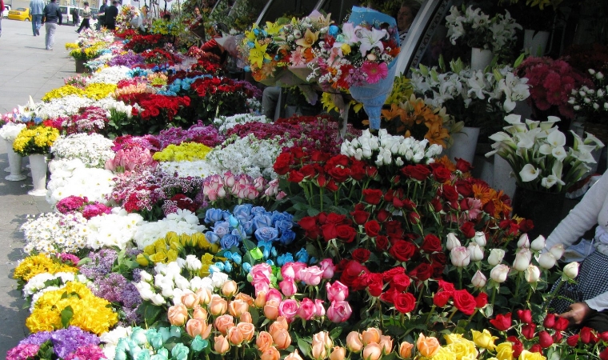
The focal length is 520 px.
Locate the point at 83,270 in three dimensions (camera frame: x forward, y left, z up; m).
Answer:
(2.61, 1.12, -0.46)

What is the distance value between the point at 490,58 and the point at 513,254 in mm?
2088

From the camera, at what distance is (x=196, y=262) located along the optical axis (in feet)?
6.72

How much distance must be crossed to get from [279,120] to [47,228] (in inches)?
90.3

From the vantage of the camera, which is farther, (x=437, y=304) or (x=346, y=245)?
(x=346, y=245)

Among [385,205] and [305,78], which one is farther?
[305,78]

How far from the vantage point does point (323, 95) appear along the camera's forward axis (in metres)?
3.74

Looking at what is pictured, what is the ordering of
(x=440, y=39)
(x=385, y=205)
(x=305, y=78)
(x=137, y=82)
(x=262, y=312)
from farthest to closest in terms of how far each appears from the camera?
1. (x=137, y=82)
2. (x=440, y=39)
3. (x=305, y=78)
4. (x=385, y=205)
5. (x=262, y=312)

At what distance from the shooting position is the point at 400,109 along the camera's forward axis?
11.0 ft

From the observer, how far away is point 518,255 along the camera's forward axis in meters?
1.75

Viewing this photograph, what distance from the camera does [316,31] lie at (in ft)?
9.61

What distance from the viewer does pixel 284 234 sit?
2.32 metres

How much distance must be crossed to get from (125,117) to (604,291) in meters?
4.47

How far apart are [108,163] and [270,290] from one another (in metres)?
2.69

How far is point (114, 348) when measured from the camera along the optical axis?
5.90 feet

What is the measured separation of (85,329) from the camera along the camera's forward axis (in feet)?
6.69

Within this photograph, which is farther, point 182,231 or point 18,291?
point 18,291

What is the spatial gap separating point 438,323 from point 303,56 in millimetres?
1706

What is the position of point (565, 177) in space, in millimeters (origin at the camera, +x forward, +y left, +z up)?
(2662, -1350, 14)

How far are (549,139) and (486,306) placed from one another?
1.22 metres

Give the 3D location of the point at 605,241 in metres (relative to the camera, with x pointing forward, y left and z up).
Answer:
(2.25, -1.31, -0.27)

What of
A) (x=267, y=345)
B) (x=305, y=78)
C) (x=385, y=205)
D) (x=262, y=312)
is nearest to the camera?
(x=267, y=345)

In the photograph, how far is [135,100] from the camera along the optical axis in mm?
5551
